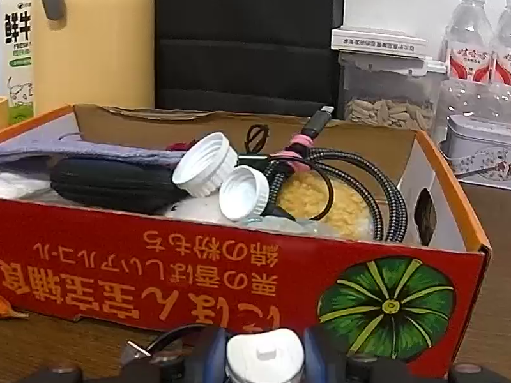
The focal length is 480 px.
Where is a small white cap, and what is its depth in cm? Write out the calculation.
Location: (208, 163)
Endpoints: (186, 191), (227, 137)
Span in pixels = √((227 − 186)² + (191 − 137)²) = 68 px
Physical span ≈ 3.9 cm
Distance from the camera = focal length × physical span / span in pixels = 480 × 3.9 / 68 = 27.5 cm
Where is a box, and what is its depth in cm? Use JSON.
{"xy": [73, 263], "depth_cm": 21.7}
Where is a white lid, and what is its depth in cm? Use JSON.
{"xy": [244, 194], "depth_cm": 25.6}
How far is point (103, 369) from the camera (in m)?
0.206
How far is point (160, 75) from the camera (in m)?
0.563
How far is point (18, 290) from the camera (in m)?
0.235
